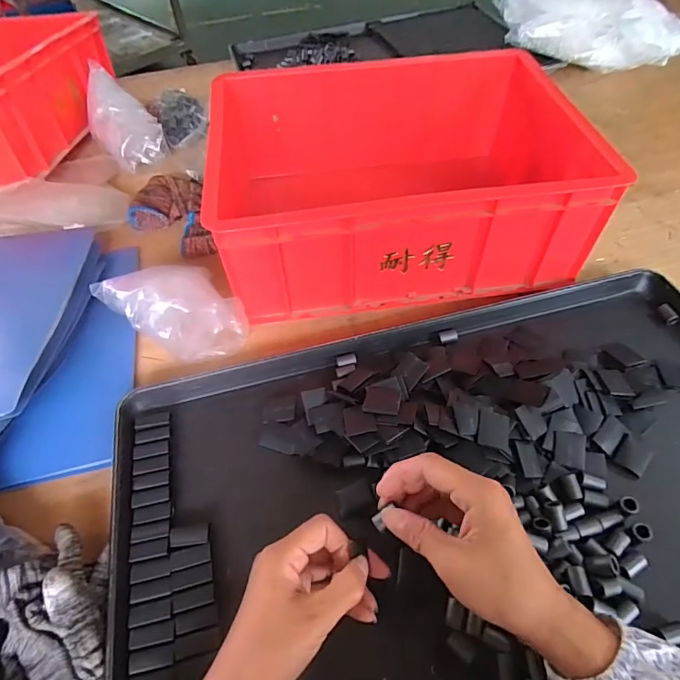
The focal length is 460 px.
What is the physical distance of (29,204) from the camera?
0.679 metres

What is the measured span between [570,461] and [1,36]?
1.239 m

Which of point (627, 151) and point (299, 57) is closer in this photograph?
point (627, 151)

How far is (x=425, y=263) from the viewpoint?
491mm

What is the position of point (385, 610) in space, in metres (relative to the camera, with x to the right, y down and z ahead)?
(0.035, 0.204, 0.351)

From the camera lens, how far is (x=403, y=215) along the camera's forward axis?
43.7 centimetres

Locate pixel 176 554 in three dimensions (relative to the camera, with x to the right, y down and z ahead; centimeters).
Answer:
(-13.1, 17.2, 37.3)

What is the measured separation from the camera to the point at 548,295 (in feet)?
1.739

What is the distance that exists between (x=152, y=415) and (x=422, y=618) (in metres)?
0.299

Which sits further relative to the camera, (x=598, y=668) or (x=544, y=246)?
(x=544, y=246)

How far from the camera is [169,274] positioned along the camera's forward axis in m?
0.513

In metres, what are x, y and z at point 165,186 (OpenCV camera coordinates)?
(-0.254, -0.223, 0.677)

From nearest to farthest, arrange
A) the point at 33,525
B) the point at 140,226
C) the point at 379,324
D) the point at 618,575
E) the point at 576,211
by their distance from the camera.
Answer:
the point at 618,575, the point at 33,525, the point at 576,211, the point at 379,324, the point at 140,226

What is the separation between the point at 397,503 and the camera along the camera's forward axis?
1.102 ft

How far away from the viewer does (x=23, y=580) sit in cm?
33.8

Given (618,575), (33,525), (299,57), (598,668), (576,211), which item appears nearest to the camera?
(598,668)

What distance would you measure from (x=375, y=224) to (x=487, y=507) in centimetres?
26.7

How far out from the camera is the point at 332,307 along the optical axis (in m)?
0.521

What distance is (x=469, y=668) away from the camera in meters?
0.318

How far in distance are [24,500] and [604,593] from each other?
48.4cm

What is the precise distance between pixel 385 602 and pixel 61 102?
33.33 inches

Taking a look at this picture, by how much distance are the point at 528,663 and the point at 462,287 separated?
0.348 meters

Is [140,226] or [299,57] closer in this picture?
[140,226]
